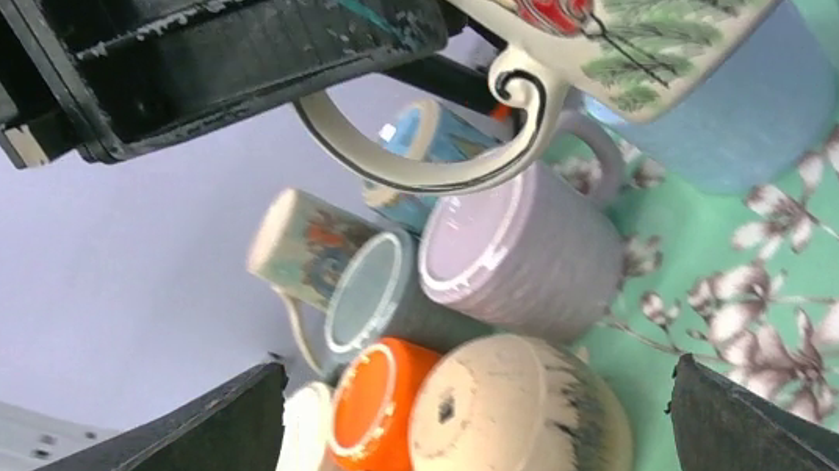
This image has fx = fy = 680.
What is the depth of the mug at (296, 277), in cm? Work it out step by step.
True span: about 7.2 cm
Edges: (248, 259), (334, 292)
Span in the image = sqrt((334 - 248)^2 + (292 - 259)^2) = 92 px
Depth = focal length * true span / span in the image = 680 * 7.2 / 92 = 53.2 cm
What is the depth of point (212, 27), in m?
0.153
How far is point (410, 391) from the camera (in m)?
0.374
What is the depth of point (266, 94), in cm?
15.5
